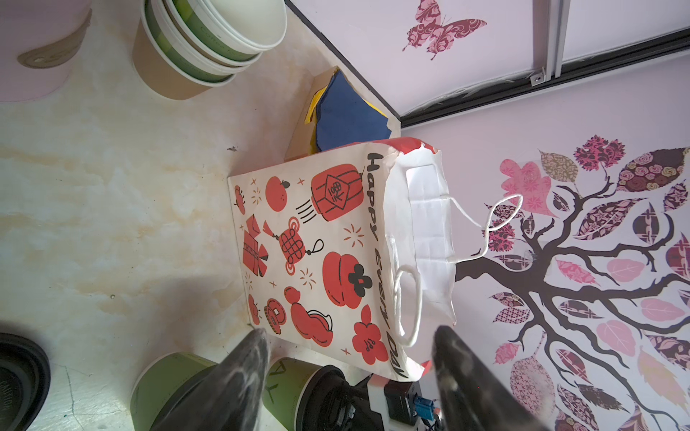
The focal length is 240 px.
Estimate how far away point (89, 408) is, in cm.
22.5
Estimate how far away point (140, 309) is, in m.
0.258
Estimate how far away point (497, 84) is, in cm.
72.7
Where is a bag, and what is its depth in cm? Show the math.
Location: (341, 217)
Edge pixels: (336, 148), (365, 369)
Apparent span = √((365 − 336)² + (369 − 148)²) = 223 px
Physical span ≈ 20.6 cm
Distance = focal length × physical span ÷ apparent span = 240 × 20.6 ÷ 223 = 22.2 cm
